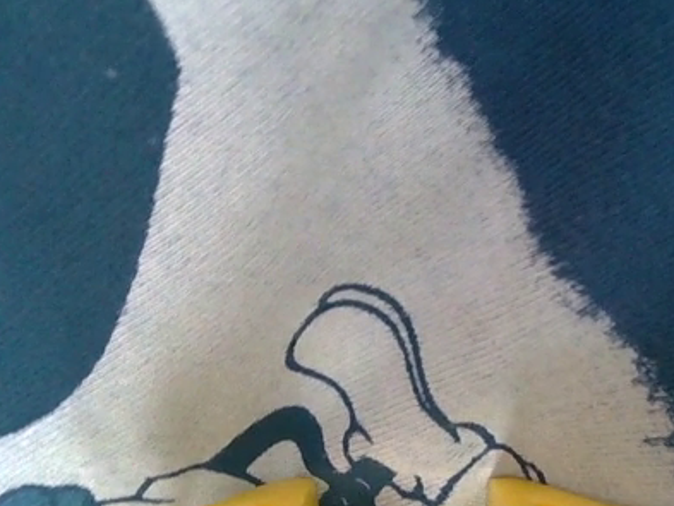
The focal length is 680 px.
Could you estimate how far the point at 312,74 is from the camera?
0.072 meters

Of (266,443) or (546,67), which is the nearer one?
(546,67)

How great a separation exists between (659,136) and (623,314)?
0.020 metres

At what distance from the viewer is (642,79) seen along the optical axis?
0.209 ft

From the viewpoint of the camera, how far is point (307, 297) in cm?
8.1

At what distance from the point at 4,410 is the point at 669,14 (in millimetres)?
88

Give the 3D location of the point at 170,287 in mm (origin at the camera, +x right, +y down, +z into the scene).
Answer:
(-19, 4, 80)

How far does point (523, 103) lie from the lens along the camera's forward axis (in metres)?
0.068

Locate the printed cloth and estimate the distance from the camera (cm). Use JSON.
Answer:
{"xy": [321, 189], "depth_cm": 7.6}

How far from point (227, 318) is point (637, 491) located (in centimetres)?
5.3

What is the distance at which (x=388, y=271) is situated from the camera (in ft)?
0.259

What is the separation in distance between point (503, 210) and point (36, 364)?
0.194 feet

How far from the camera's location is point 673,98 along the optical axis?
0.208 feet

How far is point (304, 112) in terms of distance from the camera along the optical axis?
73mm

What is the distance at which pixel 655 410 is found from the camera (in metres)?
0.073

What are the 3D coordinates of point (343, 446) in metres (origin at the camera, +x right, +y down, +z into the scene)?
(0.001, 0.024, 0.083)
